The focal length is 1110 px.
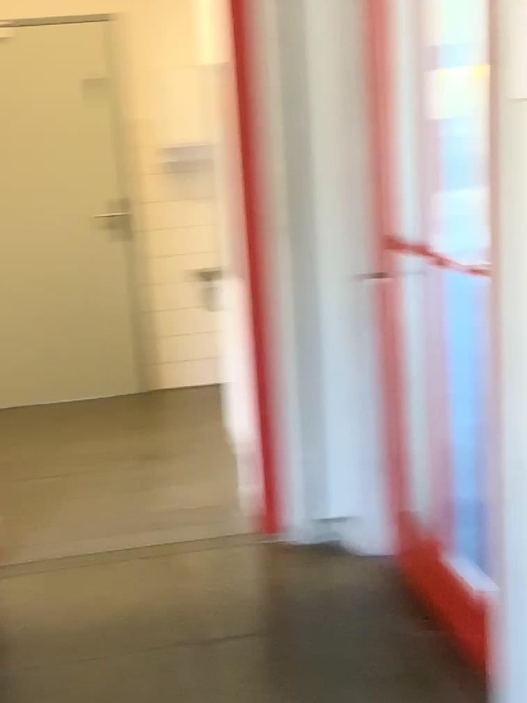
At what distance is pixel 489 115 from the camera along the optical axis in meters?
2.33

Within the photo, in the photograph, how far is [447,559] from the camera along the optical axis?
3225 millimetres

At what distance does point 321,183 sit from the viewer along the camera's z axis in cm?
370

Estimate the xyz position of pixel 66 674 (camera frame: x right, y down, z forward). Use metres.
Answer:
(-0.56, 0.91, 3.12)

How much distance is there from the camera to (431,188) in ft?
10.5

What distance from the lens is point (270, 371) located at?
3901 mm

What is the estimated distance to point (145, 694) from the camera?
2.98 m

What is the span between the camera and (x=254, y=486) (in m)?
4.11

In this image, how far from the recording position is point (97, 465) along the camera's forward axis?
497 cm

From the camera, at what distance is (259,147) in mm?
3744

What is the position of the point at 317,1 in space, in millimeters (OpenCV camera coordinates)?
(172, -1127, 3589)

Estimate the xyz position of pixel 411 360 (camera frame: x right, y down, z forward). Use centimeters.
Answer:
(46, 3, 346)

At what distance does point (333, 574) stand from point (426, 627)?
0.50m
